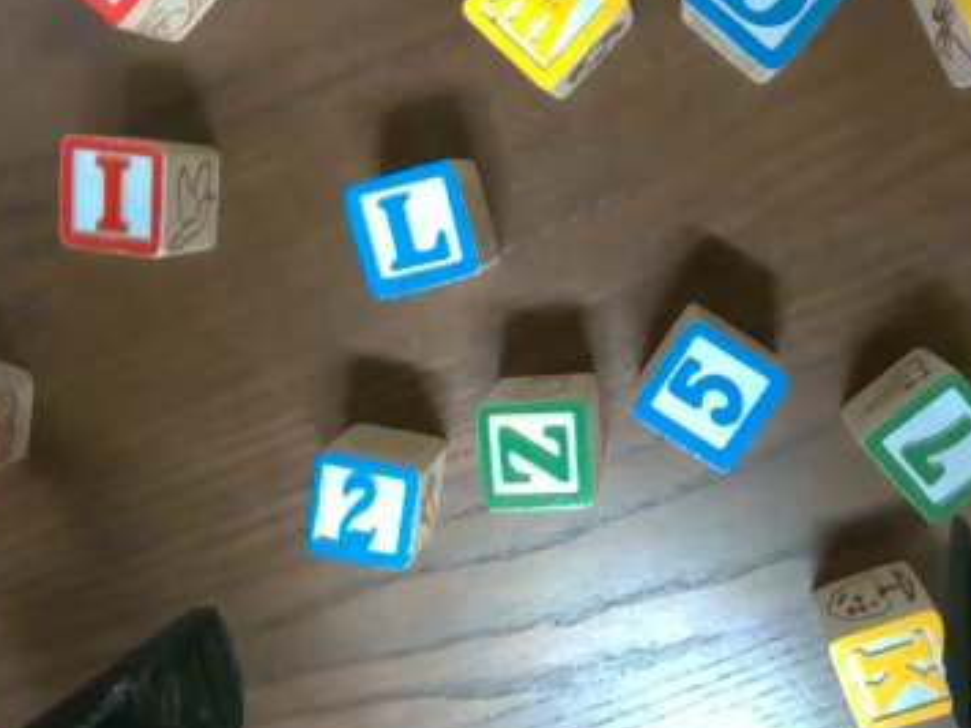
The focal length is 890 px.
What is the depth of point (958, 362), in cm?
24.8
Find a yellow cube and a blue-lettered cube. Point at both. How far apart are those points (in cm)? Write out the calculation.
Yellow cube: pixel (551, 9), depth ≈ 21.3 cm
Blue-lettered cube: pixel (715, 384), depth ≈ 22.5 cm
Gap across the image ≈ 10.0 cm
Depth gap = 22.5 − 21.3 = 1.2 cm
Straight-line distance = √(gap across the image² + depth gap²) = √(10.0² + 1.2²) = 10.1 cm
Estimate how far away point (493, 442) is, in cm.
23.5
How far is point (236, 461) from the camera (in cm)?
27.7
